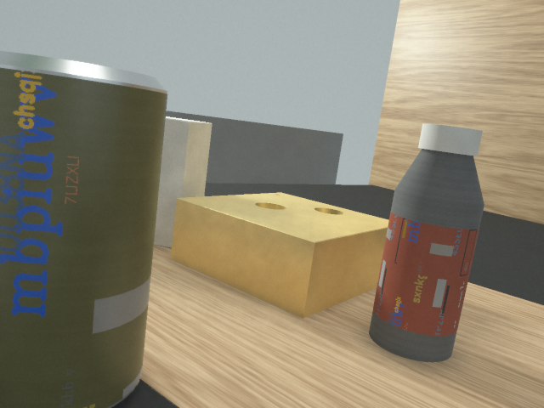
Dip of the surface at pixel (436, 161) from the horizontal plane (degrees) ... 67
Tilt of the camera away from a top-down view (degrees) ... 80
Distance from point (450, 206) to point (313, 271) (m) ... 0.09
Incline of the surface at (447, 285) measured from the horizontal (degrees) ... 90
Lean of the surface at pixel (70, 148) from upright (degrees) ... 0
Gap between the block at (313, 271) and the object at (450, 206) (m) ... 0.03
